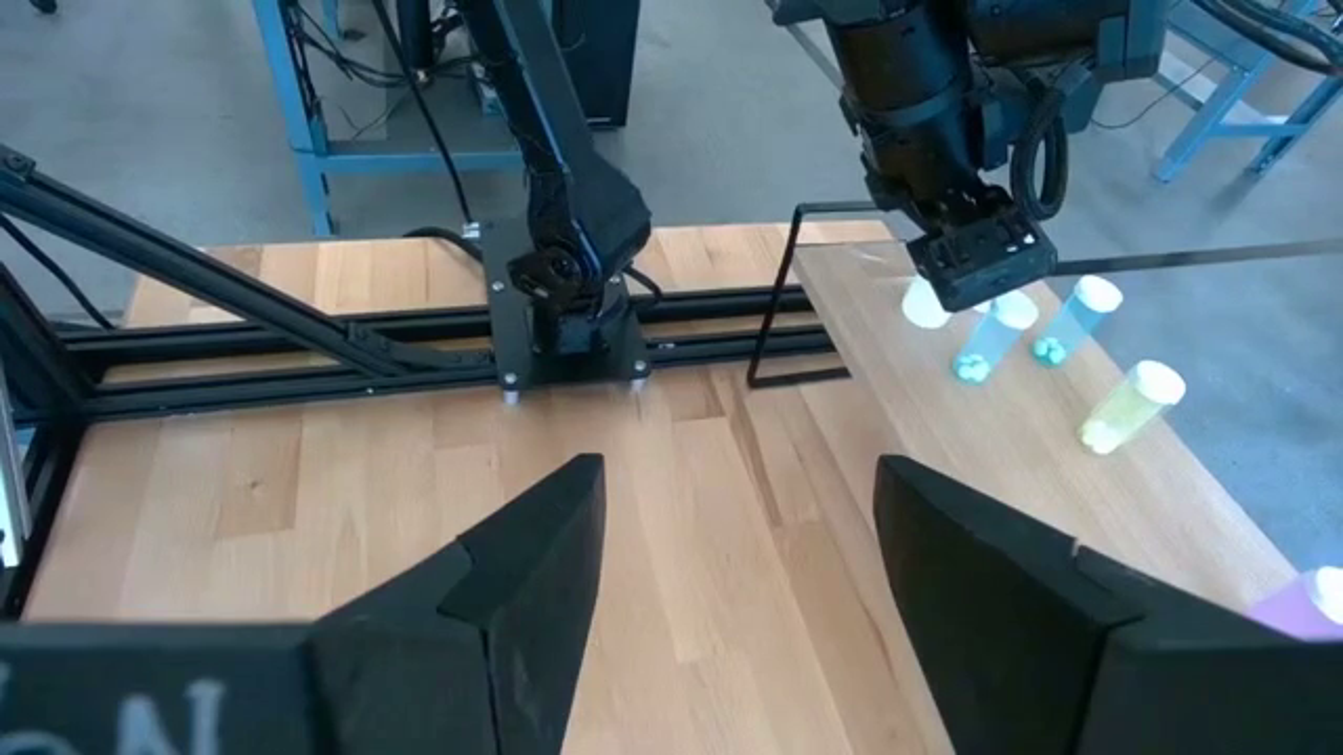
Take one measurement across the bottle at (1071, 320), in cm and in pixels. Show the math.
Real size ≈ 6.5 cm
Endpoints: (1036, 359), (1108, 282)
Size in pixels = √((1108 - 1036)² + (359 - 282)²) = 105 px
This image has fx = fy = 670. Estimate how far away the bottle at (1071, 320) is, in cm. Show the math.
Distance from the camera = focal length · real size / size in pixels = 670 · 6.5 / 105 = 41.5 cm
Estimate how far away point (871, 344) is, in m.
0.446
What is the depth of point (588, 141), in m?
0.455
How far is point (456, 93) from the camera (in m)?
2.026
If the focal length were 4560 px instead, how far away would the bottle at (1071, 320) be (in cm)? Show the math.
Distance from the camera = focal length · real size / size in pixels = 4560 · 6.5 / 105 = 282.3 cm
